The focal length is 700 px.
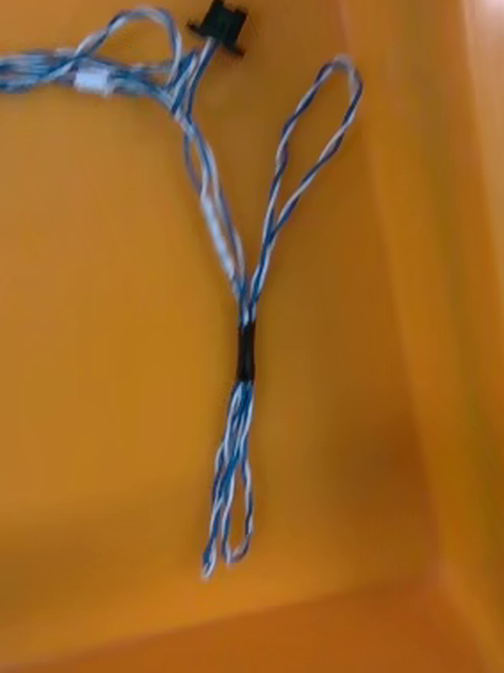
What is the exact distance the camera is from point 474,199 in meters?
0.148

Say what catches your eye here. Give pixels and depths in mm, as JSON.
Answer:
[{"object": "orange-looking bin", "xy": [476, 256], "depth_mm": 152}]

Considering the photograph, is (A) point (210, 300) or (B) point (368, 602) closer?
(A) point (210, 300)

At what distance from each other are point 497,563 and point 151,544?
9.8 centimetres

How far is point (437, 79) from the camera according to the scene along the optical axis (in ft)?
0.497

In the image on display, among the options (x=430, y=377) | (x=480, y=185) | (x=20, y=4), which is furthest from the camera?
(x=430, y=377)

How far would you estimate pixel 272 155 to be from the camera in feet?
0.609

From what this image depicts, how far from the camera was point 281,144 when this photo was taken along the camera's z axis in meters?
0.184

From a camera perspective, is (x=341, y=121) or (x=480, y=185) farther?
(x=341, y=121)

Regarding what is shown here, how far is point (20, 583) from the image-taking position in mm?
207

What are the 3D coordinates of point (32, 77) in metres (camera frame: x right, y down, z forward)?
(-0.054, -0.064, 0.174)

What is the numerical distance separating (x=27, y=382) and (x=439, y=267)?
0.114 meters

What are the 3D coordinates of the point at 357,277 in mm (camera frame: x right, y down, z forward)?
(29, -16, 196)

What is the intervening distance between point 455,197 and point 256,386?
0.075 m

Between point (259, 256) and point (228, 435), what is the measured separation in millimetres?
52

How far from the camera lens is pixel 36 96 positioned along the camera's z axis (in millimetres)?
177

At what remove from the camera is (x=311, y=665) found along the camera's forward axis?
19.6 cm

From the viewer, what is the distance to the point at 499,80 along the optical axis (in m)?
0.137
